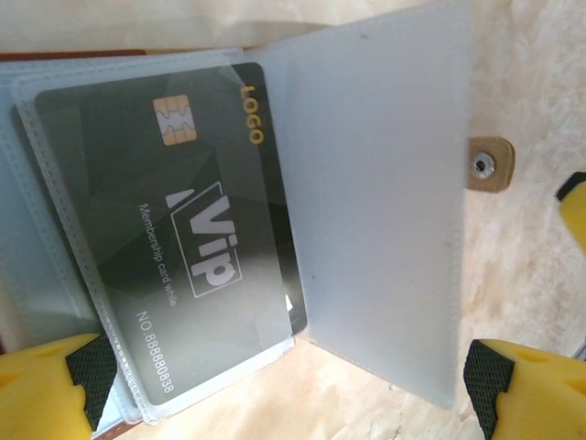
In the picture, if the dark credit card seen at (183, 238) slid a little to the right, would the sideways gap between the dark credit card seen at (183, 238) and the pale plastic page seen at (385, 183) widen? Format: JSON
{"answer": "no"}
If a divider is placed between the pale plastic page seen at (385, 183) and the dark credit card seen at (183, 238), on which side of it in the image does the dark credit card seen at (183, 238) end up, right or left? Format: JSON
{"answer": "left"}
